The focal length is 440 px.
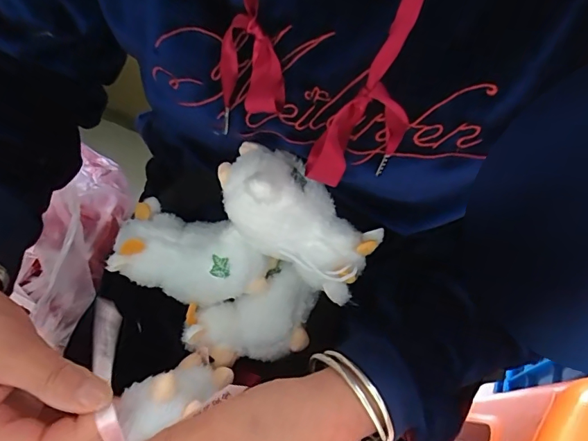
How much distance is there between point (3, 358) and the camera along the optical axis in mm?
228

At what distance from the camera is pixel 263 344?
0.34 meters

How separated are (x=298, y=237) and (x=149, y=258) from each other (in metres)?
0.12

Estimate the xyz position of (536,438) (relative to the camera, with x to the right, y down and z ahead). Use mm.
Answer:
(246, 222, 446)

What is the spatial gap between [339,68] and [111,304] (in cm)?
20.9

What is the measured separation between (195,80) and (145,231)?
0.12 meters

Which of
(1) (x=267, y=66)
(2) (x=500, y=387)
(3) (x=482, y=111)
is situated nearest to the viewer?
(3) (x=482, y=111)

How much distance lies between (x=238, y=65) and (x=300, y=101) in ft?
0.15

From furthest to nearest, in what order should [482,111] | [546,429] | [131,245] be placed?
1. [546,429]
2. [131,245]
3. [482,111]

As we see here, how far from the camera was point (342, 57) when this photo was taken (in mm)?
239

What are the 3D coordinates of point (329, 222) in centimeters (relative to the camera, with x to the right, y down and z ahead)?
(2.6, 0.1, 31.9)

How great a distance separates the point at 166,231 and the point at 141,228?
0.73 inches

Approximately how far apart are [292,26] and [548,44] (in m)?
0.13

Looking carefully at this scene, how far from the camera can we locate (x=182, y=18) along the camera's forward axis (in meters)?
0.26

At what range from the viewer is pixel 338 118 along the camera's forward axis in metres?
0.23

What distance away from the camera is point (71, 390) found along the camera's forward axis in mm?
240

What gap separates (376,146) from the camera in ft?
0.85

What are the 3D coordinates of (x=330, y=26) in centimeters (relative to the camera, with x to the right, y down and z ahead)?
(1.9, -10.2, 23.2)

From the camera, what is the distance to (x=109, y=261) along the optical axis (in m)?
0.33

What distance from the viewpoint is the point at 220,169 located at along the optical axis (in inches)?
11.82

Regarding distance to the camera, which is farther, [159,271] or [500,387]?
[500,387]

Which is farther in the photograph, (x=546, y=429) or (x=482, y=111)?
(x=546, y=429)

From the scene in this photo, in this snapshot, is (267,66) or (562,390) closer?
(267,66)
